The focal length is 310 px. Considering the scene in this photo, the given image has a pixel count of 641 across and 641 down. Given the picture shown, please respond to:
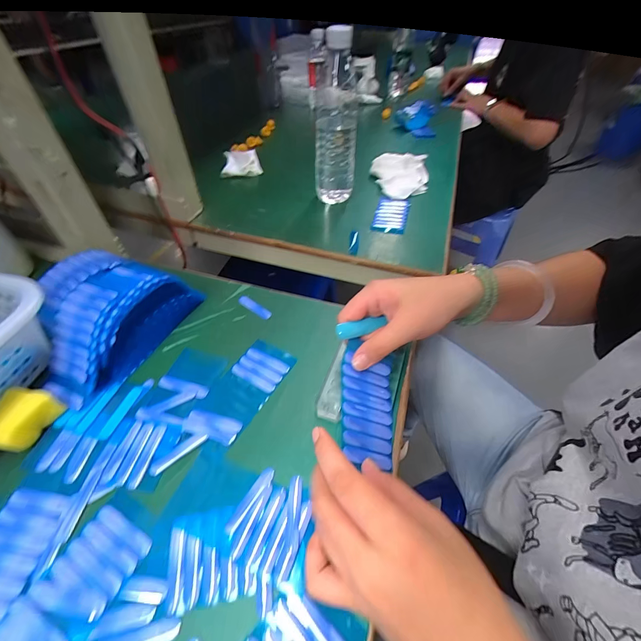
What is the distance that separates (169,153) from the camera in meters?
0.44

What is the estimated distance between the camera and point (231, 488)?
0.800ft

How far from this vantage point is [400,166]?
0.61 meters

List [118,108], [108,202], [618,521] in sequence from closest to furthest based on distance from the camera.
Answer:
[618,521] → [118,108] → [108,202]

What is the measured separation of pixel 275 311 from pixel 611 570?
35.4 cm

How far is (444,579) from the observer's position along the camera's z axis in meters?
0.15

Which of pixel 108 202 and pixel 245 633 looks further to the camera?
pixel 108 202

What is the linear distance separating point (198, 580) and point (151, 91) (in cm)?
50.5

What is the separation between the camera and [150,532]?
225mm

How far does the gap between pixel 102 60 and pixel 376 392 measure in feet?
1.62

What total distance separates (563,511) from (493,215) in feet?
3.71

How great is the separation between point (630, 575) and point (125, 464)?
1.239 ft

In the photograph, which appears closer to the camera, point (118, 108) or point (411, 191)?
point (118, 108)

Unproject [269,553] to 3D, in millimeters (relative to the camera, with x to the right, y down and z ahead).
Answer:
(-36, 164, 216)

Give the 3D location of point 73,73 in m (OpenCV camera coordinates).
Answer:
(-0.309, -0.309, 0.383)

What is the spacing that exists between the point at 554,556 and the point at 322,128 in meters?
0.58

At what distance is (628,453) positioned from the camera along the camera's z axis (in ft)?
0.75

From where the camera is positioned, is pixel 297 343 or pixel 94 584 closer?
pixel 94 584

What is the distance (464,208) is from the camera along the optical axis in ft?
3.66

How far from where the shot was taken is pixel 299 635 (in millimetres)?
189

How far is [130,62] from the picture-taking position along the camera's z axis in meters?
0.36

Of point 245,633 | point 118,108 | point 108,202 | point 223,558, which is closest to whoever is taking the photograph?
point 245,633

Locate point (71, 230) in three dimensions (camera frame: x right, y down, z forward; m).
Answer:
(-0.293, -0.105, 0.360)
